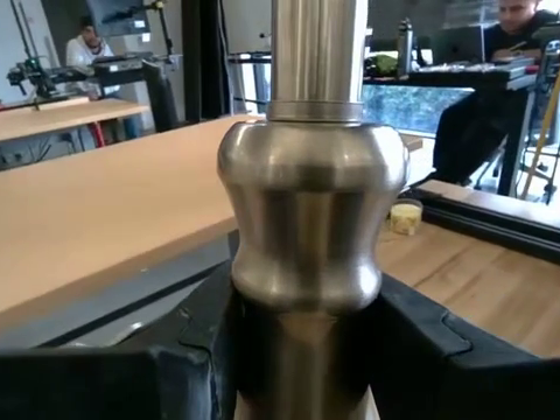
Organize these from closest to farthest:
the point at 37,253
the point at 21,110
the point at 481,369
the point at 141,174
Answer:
the point at 481,369, the point at 37,253, the point at 141,174, the point at 21,110

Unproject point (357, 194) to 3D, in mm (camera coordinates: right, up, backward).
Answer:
(14, 3, -70)

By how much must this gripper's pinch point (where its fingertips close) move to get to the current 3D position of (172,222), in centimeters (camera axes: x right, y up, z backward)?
(-17.7, 0.1, -48.7)

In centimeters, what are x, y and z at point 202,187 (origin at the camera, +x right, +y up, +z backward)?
(-15.4, 4.5, -73.7)

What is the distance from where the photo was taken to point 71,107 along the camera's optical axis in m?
2.172

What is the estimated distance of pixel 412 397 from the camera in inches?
2.65

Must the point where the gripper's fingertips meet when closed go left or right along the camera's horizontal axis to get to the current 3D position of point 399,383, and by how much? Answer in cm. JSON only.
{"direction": "right", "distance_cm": 1.9}

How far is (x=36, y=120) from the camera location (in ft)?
6.262

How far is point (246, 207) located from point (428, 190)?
0.830 metres

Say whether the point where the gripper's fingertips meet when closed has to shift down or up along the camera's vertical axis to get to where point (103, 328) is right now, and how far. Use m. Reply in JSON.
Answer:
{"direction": "down", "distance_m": 0.139}

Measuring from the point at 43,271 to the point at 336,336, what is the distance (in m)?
0.532

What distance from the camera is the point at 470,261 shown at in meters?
0.577

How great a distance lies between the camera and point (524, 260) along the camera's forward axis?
0.569 meters

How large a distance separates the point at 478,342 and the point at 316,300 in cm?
2.8

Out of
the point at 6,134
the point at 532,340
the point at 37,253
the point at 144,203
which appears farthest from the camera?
the point at 6,134

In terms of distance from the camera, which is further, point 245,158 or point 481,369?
point 245,158

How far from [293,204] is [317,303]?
20mm

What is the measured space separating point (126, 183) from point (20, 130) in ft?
4.366

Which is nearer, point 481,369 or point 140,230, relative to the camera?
point 481,369

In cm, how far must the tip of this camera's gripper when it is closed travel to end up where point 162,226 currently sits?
51.1

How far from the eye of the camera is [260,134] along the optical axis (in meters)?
0.074

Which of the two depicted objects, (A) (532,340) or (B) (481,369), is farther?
(A) (532,340)

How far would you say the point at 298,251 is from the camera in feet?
0.246

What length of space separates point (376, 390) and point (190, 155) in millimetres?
926

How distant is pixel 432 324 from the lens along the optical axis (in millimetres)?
68

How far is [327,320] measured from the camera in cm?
7.6

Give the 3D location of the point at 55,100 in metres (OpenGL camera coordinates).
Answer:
(-1.492, 0.725, -2.408)
